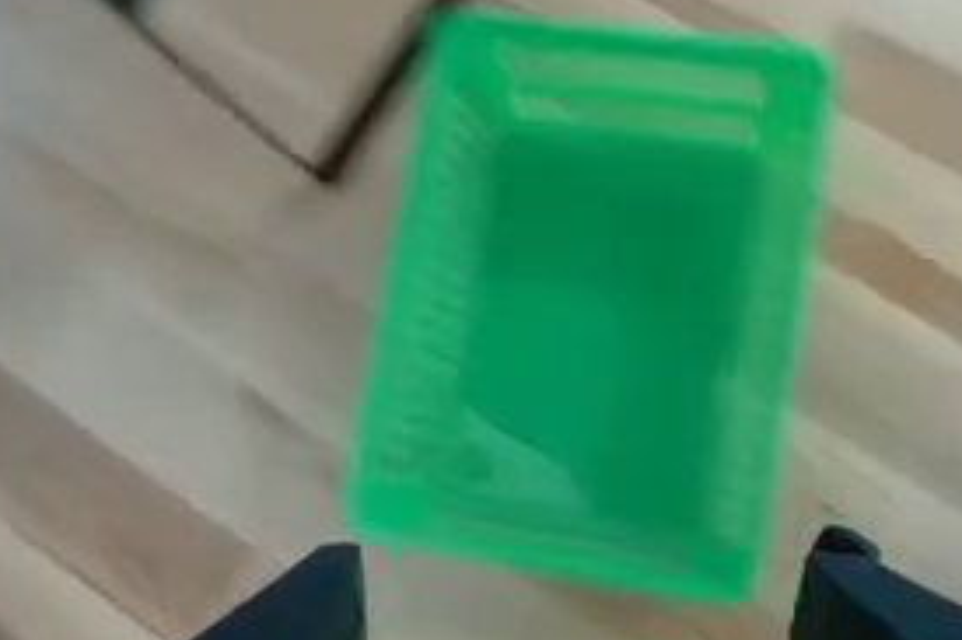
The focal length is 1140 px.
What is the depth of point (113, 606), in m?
0.385
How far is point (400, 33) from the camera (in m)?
0.392
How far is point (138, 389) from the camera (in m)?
0.393
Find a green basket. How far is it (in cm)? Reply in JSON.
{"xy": [585, 344], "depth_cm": 36.8}
